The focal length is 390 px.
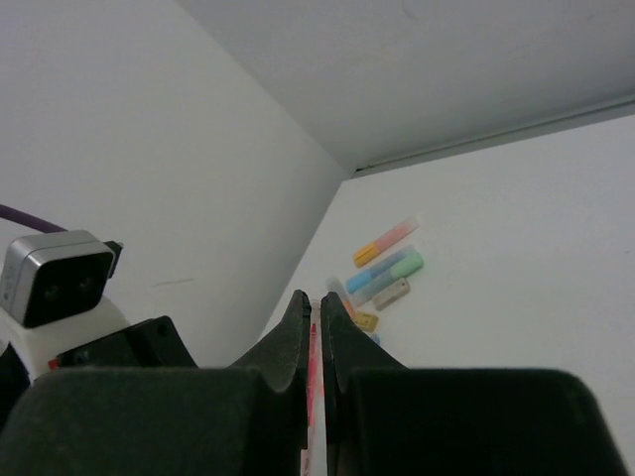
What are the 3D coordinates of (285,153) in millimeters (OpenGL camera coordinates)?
(-81, 190, -849)

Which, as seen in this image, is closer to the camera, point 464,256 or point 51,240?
point 51,240

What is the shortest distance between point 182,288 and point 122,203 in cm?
18.0

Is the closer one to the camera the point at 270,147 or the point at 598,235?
the point at 598,235

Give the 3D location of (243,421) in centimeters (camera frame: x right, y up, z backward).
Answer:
(-0.7, -1.6, -3.4)

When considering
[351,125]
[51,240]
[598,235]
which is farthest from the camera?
[351,125]

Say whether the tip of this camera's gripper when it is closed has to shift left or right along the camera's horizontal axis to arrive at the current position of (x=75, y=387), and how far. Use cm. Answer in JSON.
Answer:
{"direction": "left", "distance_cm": 1.9}

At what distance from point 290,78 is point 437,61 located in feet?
0.98

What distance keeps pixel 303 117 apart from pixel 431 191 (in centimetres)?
37.0

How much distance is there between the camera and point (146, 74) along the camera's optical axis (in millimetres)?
683

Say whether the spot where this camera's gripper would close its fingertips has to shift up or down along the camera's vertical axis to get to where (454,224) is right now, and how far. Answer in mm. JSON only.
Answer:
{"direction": "up", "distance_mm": 45}

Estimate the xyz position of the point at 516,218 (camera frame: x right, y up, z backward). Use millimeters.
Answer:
(231, 26, -462)

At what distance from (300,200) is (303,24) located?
1.162 feet

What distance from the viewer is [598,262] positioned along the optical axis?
0.36m

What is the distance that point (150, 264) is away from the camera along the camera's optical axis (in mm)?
682

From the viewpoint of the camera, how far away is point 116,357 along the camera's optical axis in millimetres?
196

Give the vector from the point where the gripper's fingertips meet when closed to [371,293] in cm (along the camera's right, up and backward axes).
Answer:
(7.1, -5.1, -40.2)

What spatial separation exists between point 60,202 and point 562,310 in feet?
2.26

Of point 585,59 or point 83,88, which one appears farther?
point 83,88

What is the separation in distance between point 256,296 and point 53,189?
398 mm

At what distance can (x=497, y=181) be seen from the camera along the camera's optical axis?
518mm

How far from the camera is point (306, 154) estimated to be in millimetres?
879

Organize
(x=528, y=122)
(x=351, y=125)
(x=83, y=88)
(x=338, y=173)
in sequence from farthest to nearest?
1. (x=338, y=173)
2. (x=351, y=125)
3. (x=83, y=88)
4. (x=528, y=122)

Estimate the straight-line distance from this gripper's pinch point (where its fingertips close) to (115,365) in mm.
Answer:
117

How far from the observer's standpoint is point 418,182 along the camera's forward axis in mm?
642

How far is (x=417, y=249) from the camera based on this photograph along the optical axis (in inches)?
21.70

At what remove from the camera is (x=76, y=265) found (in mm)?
193
